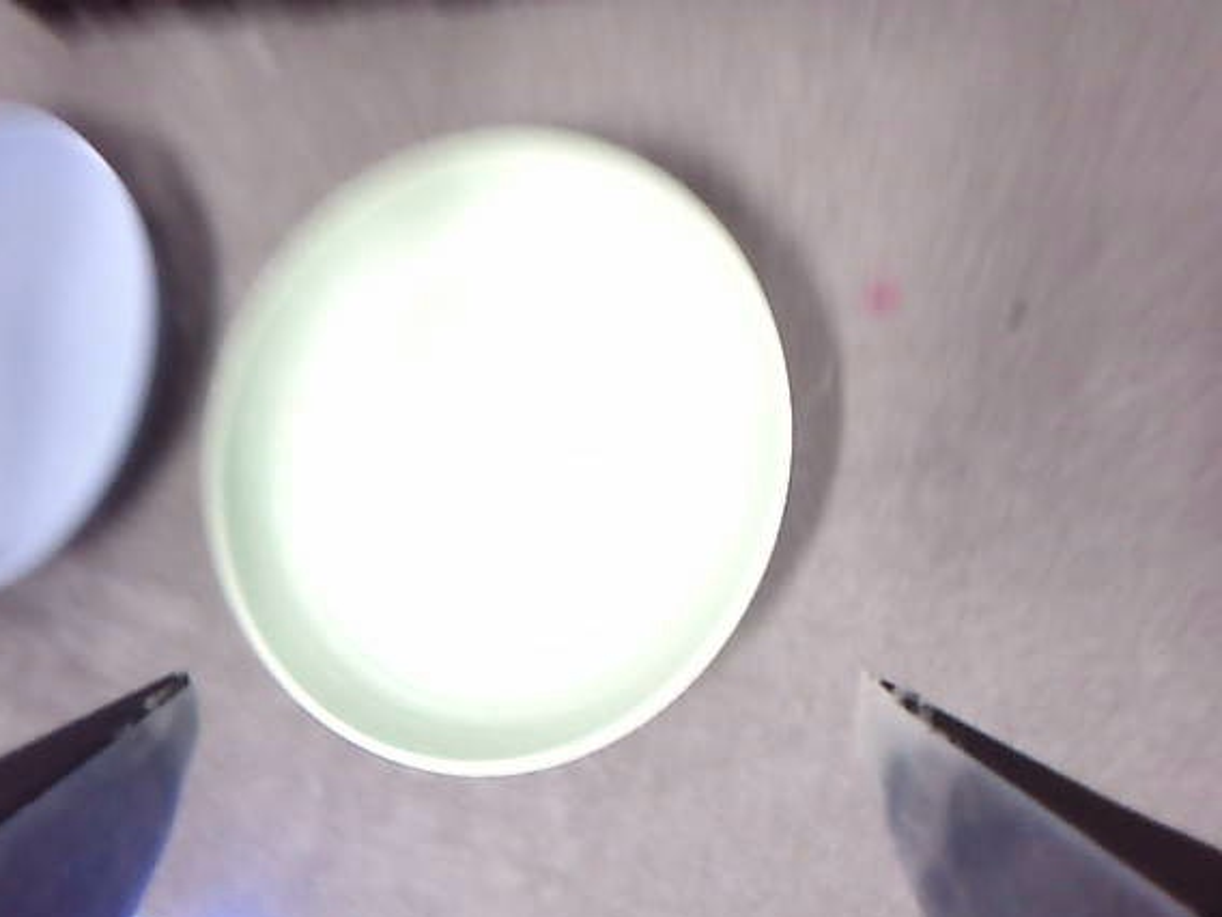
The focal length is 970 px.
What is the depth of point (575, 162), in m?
0.323
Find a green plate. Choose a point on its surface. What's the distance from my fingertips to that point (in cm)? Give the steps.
Where the fingertips would meet: pixel (550, 701), depth ≈ 13.4 cm
Green plate: pixel (502, 442), depth ≈ 32.6 cm
Ahead = object depth - fingertip depth = 32.6 - 13.4 = 19.2 cm
Right of the fingertips ≈ -1.6 cm
Down from the fingertips ≈ -5.0 cm
Distance = sqrt(ahead^2 + right^2 + down^2) = sqrt(19.2^2 + (-1.6)^2 + (-5.0)^2) = 19.9 cm
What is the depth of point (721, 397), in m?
0.299
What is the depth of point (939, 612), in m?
0.271
